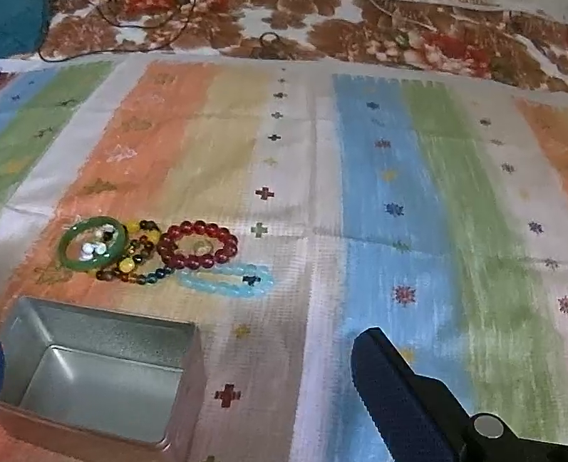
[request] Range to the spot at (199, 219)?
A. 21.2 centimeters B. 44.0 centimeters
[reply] B
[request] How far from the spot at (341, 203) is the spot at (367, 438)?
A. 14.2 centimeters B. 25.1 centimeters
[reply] B
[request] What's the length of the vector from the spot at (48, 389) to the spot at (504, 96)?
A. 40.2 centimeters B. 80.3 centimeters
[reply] B
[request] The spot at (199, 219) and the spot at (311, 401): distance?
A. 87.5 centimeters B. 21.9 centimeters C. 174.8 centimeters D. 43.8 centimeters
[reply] B
